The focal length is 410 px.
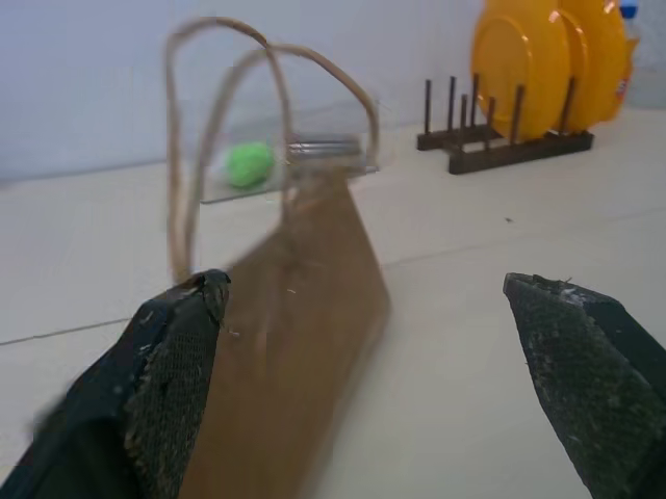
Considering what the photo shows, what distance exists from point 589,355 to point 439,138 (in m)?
0.546

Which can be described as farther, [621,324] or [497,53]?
[497,53]

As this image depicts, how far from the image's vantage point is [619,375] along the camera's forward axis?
6.3 cm

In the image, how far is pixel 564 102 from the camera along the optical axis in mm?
496

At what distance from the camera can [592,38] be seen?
0.451m

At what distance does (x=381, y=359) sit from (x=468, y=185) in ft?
0.959

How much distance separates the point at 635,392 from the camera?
0.060 metres

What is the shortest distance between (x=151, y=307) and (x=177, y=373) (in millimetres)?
14

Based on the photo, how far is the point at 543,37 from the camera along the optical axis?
1.430ft

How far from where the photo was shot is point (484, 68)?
0.530m

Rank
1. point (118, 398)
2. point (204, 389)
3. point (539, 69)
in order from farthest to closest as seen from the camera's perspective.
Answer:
point (539, 69) > point (204, 389) > point (118, 398)

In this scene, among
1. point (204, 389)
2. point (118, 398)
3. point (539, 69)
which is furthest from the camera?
point (539, 69)

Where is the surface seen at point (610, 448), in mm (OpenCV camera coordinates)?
(44, 31, 65)

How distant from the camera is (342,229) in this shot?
0.757 ft

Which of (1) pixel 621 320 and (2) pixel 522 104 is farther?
(2) pixel 522 104

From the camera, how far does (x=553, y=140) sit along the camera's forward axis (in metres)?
0.522

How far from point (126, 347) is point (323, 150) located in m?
0.470

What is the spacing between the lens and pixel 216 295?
97mm

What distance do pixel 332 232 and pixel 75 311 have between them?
0.264 meters

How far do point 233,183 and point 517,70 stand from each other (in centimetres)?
36.1

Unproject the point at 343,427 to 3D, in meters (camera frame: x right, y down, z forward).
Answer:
(0.006, 0.093, 0.218)

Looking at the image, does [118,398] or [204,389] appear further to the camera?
[204,389]

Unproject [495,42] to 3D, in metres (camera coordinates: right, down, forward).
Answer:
(0.196, -0.253, 0.488)
